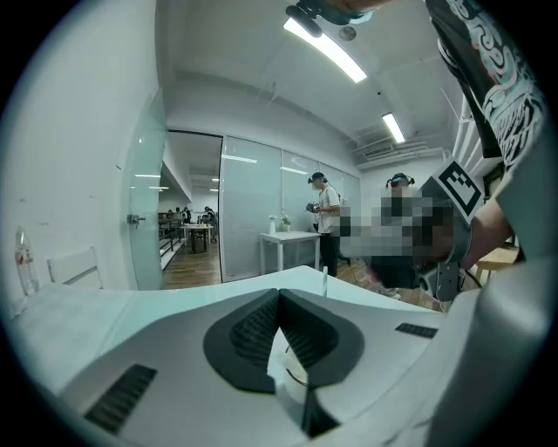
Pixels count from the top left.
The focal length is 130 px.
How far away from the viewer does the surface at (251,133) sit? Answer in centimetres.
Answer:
The picture puts the surface at (251,133) at a depth of 198 cm.
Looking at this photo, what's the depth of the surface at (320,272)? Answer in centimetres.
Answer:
As far as I can tell, the surface at (320,272) is 55 cm from the camera.
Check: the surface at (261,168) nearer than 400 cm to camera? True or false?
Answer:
True
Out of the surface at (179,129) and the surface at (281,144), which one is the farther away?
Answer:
In terms of distance to the camera, between the surface at (179,129) and the surface at (281,144) the larger belongs to the surface at (281,144).
